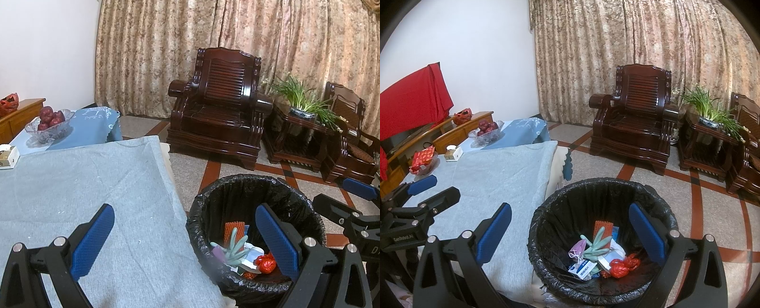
**Question:** please estimate depth for the dark wooden armchair at (220, 108)
A: 1.73 meters
B: 6.64 meters
C: 3.39 meters
D: 0.88 meters
**Answer:** A

**Question:** From where this photo was taken, how far away is the side table at (299, 122)?
A: 11.51 meters
B: 1.32 meters
C: 2.72 meters
D: 5.59 meters
**Answer:** B

**Question:** Tell me the distance between the camera and the grey cloth at (70, 193).
A: 1.75 meters
B: 0.62 meters
C: 0.37 meters
D: 1.04 meters
**Answer:** C

